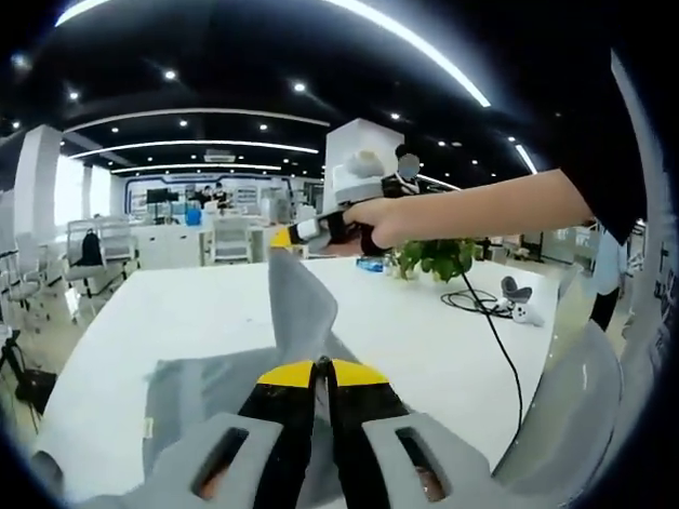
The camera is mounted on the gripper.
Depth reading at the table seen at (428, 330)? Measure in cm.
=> 56.8
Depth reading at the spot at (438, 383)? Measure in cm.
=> 35.5
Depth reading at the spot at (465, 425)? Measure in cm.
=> 24.2
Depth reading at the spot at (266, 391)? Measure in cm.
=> 7.7
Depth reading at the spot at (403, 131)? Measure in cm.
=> 390.9
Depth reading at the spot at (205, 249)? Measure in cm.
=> 250.1
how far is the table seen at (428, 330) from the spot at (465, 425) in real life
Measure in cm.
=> 33.4
